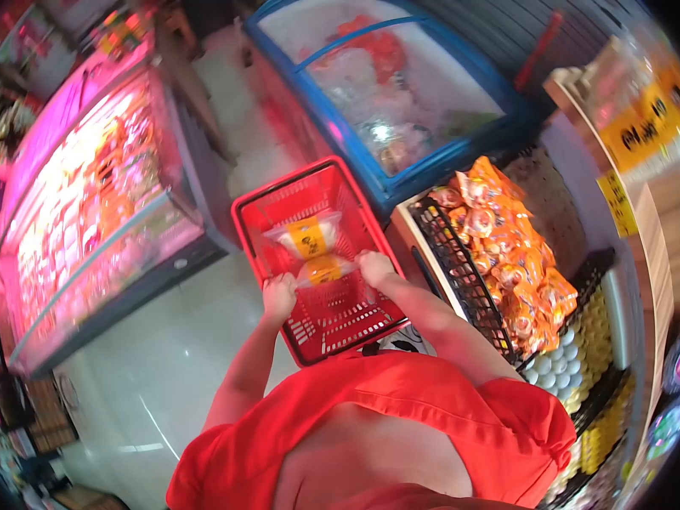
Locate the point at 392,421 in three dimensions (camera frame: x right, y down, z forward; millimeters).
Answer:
(49, 149, 197)

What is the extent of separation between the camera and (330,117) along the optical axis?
0.682m

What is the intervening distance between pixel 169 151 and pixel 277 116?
83.6 centimetres

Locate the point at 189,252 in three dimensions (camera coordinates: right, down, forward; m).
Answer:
(-0.451, -0.004, 0.692)

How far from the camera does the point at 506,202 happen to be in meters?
0.409

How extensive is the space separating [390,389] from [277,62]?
0.994m

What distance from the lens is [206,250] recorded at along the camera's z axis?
2.369 feet

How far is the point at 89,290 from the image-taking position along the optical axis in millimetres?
619

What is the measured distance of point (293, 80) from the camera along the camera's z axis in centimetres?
71.2

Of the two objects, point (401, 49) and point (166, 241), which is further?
point (401, 49)

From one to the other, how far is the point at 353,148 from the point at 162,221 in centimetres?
62.7

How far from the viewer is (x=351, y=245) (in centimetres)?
86.2

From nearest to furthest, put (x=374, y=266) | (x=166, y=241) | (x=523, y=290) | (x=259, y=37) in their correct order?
1. (x=523, y=290)
2. (x=374, y=266)
3. (x=166, y=241)
4. (x=259, y=37)

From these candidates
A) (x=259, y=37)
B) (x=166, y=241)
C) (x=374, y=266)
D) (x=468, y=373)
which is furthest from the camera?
(x=259, y=37)

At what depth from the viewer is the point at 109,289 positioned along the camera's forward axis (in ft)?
2.052

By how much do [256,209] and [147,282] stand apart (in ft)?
1.532

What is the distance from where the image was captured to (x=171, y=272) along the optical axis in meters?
0.716

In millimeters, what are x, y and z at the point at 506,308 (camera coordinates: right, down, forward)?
(313, 101, 411)

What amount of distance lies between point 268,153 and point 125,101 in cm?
86.8

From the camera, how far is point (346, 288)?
0.836m

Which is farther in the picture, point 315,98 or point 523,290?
point 315,98

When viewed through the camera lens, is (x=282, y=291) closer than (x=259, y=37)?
Yes

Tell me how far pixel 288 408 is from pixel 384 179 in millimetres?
566
